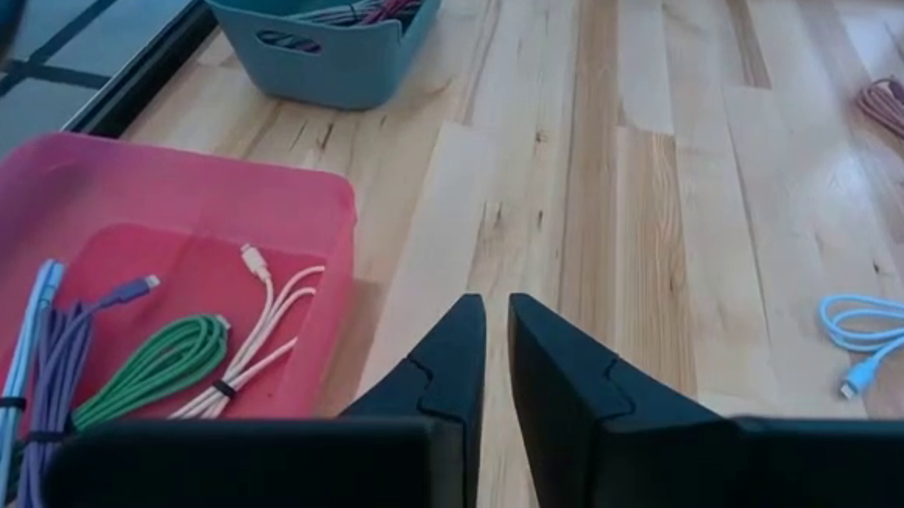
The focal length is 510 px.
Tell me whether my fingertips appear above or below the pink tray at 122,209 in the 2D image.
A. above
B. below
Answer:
B. below
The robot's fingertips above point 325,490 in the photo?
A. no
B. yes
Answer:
B. yes
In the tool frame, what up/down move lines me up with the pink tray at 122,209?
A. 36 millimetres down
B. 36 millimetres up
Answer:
A. 36 millimetres down
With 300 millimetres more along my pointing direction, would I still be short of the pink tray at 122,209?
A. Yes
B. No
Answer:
B. No
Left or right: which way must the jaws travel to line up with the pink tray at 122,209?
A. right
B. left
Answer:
B. left
